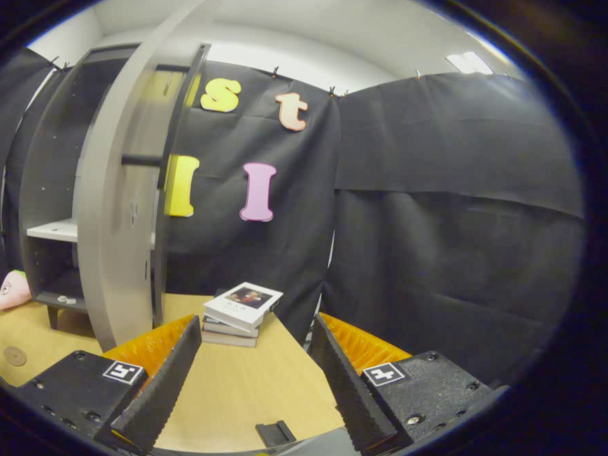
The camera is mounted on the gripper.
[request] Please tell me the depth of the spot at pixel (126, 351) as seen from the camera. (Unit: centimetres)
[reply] 6.8cm
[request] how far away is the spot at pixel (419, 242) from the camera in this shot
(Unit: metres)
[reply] 0.805m
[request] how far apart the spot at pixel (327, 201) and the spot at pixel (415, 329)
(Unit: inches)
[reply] 31.9in
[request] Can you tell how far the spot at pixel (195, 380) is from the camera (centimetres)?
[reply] 33.2cm
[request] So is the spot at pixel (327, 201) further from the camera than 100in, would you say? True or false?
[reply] false
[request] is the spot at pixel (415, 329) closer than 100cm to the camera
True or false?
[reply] true
